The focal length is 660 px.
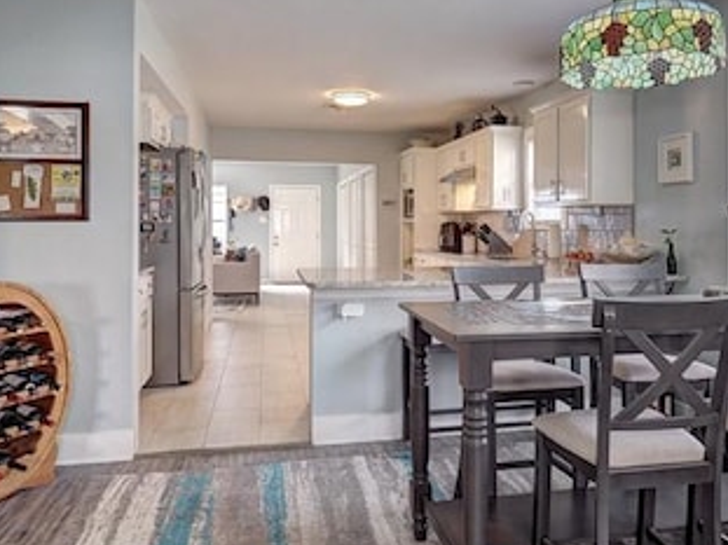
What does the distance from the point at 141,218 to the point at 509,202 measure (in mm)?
3087

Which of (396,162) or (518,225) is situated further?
(396,162)

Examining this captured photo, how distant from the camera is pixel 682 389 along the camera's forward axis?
1742 millimetres

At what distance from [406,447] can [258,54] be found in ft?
9.60

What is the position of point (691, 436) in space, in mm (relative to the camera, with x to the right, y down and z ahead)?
(966, 476, 1911)

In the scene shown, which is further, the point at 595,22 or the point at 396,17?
the point at 396,17

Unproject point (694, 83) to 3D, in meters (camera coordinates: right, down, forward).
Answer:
(1.92, -1.10, 3.66)

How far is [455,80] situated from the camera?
5490mm

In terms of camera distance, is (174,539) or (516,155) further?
(516,155)

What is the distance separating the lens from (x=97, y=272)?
11.5ft

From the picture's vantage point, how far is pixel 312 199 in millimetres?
13158

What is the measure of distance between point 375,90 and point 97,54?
287cm

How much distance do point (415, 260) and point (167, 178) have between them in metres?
3.64

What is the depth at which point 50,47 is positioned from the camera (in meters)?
3.38

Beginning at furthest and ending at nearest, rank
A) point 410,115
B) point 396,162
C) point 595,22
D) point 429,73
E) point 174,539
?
point 396,162 > point 410,115 > point 429,73 > point 174,539 > point 595,22

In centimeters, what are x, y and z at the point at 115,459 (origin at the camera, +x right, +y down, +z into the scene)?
(-128, 96, 358)

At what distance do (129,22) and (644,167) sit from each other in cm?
321

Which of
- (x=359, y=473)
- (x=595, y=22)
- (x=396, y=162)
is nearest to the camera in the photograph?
(x=595, y=22)

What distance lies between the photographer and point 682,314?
1666 millimetres

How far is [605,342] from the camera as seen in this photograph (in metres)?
1.66

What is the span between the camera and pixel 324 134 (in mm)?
8440

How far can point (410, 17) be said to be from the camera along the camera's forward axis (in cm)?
384

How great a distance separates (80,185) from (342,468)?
1966 mm
